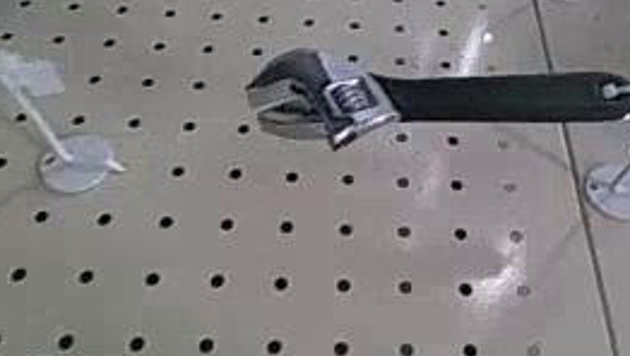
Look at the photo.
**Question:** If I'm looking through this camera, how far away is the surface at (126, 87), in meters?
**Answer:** 0.307 meters

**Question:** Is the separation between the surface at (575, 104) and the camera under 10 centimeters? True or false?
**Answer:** false

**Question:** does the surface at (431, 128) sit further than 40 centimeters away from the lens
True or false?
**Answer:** false

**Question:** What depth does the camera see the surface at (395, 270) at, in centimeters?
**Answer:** 24.7 centimeters

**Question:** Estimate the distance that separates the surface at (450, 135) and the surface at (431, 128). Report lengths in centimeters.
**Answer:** 1.2 centimeters

